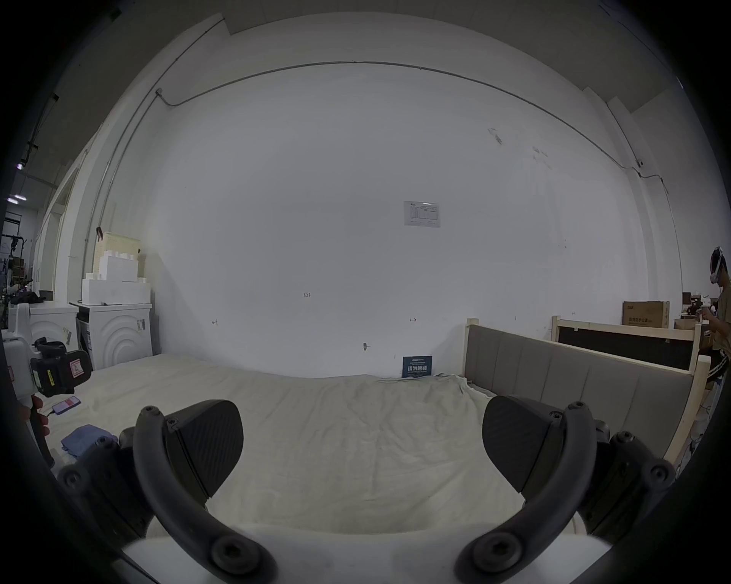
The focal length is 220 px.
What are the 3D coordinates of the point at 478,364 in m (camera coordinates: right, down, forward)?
(0.559, 0.359, 0.947)

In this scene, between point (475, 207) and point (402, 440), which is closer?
point (402, 440)

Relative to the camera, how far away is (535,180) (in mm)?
1273

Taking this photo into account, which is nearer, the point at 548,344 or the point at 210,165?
the point at 548,344

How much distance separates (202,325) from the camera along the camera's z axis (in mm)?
1174

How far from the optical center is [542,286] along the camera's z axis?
1.244 m

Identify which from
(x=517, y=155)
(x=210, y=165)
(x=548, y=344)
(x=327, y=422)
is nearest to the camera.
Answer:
(x=548, y=344)

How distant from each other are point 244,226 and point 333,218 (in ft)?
1.905

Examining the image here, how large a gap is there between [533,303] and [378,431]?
1.357 metres

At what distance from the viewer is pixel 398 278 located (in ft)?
4.007

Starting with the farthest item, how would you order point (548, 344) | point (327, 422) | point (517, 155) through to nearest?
point (517, 155) > point (327, 422) > point (548, 344)

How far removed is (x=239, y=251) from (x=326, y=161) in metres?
0.797

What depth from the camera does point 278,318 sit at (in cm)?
118.9

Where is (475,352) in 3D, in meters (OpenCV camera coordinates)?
(0.565, 0.309, 1.001)

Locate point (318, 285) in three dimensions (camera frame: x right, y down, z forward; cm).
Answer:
(-26.9, -3.8, 120.3)

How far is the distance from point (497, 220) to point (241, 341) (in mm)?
1850

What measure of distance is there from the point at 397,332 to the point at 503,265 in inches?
32.73

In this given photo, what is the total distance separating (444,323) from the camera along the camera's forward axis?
1.220m

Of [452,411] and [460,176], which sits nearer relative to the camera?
[452,411]

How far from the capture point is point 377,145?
1233 millimetres

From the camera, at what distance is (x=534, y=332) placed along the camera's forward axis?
48.50 inches

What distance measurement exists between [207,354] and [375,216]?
1.423m

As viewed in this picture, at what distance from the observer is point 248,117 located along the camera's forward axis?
119.5 centimetres
